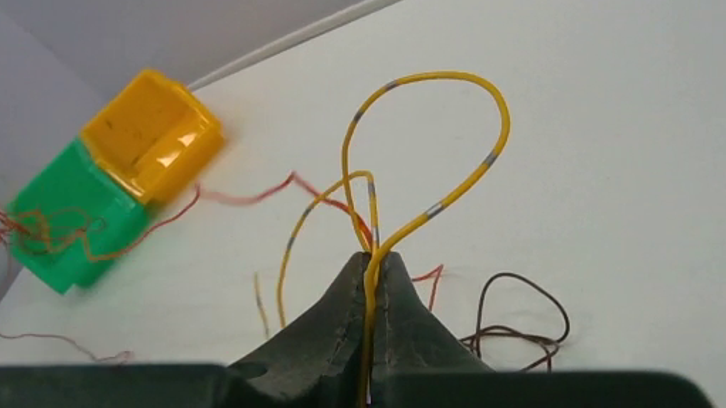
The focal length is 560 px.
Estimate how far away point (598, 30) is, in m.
0.413
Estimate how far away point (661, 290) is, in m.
0.271
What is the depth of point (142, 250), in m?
0.587
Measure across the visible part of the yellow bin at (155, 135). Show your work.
Actual size ≈ 12.0 cm
Opposite edges: (113, 178), (194, 98)
Size in pixels = √((194 - 113)² + (178 - 98)²) = 114 px
